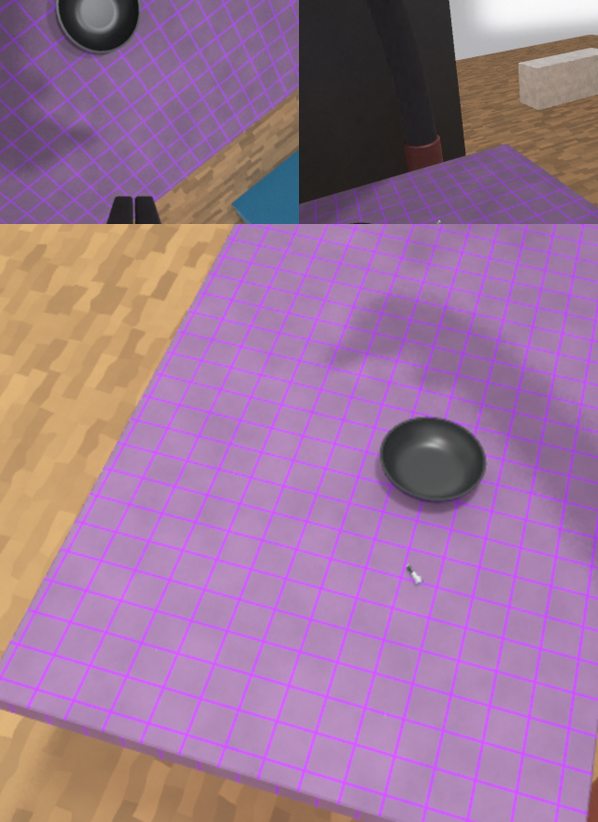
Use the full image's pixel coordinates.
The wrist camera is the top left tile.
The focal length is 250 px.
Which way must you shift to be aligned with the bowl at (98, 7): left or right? Left
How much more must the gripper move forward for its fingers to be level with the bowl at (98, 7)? Roughly 26.7 centimeters
